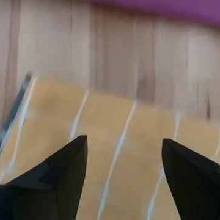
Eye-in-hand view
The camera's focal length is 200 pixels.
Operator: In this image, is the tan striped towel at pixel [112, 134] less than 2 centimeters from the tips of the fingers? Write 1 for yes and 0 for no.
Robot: 0
